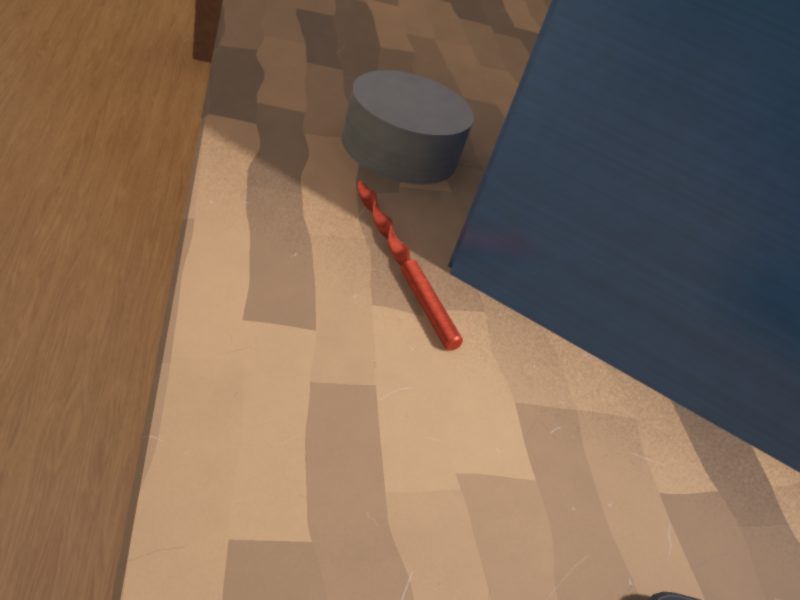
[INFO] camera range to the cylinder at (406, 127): 0.282 meters
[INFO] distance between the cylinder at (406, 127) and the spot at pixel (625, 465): 0.156 meters
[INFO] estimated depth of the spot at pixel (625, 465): 0.212 meters
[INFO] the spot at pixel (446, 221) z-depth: 0.284 meters
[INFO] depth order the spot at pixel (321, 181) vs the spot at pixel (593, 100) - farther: The spot at pixel (321, 181)
